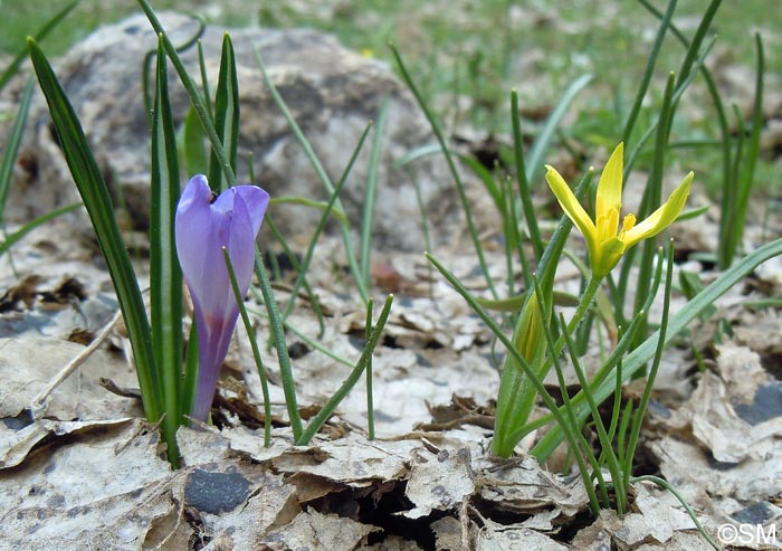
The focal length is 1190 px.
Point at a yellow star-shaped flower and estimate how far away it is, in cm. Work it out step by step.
Location: (610, 212)
Endpoints: (565, 212), (678, 215)
Size in pixels = sqrt((678 - 565)**2 + (215 - 212)**2) = 113 px
Real size ~ 2.8 cm
Depth = focal length * real size / size in pixels = 1190 * 2.8 / 113 = 29.5 cm
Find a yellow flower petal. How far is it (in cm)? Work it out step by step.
Location: (611, 184)
Endpoints: (612, 234), (620, 142)
Size in pixels = sqrt((620 - 612)**2 + (234 - 142)**2) = 92 px
Real size ~ 2.3 cm
Depth = focal length * real size / size in pixels = 1190 * 2.3 / 92 = 29.8 cm
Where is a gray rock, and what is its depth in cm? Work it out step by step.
Location: (264, 131)
Endpoints: (39, 104), (441, 161)
Size in pixels = sqrt((441 - 39)**2 + (161 - 104)**2) = 406 px
Real size ~ 20.4 cm
Depth = focal length * real size / size in pixels = 1190 * 20.4 / 406 = 59.8 cm
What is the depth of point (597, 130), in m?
0.697
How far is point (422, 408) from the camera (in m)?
0.413
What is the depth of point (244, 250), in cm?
30.4
